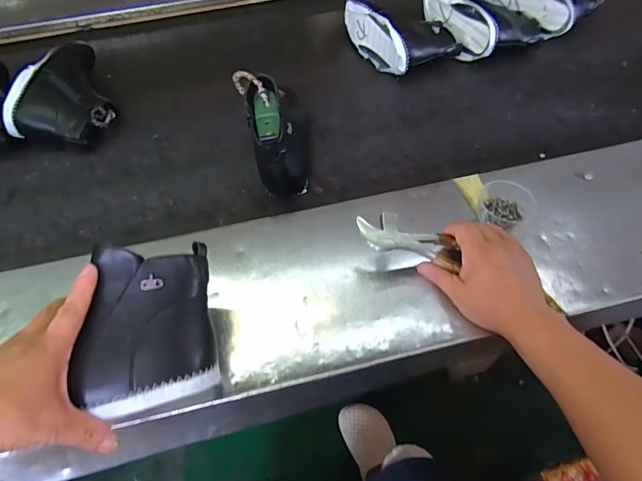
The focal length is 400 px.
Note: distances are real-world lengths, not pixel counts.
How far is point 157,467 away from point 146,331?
2.710 ft

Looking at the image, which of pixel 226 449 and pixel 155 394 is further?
pixel 226 449

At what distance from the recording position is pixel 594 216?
52.9 cm

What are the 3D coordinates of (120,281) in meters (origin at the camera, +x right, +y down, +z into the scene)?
(-0.188, 0.039, 0.370)

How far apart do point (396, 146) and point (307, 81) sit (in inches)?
8.77

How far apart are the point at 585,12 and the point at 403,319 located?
0.799 meters

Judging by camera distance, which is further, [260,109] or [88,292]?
[260,109]

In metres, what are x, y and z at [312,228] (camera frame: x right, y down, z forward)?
(-0.011, -0.015, 0.527)

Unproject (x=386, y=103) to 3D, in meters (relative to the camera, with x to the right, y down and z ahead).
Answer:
(0.117, -0.245, 0.732)

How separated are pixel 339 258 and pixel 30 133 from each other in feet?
1.905

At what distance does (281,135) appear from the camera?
1.714 ft

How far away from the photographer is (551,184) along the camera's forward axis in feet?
1.799

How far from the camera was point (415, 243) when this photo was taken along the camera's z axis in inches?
17.53

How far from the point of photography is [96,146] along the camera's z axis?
68.5 cm

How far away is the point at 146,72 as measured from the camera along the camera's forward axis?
83.5cm

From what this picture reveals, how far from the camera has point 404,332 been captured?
432mm

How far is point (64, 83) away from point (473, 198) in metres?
0.701

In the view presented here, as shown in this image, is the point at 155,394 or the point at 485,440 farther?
the point at 485,440

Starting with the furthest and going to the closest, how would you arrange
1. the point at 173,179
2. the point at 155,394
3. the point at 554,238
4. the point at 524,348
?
the point at 173,179 > the point at 554,238 > the point at 524,348 > the point at 155,394

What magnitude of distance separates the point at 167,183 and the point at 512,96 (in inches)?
24.38

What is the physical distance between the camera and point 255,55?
76.4 centimetres

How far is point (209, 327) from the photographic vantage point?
394 millimetres

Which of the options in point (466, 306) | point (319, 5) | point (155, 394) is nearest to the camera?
point (155, 394)
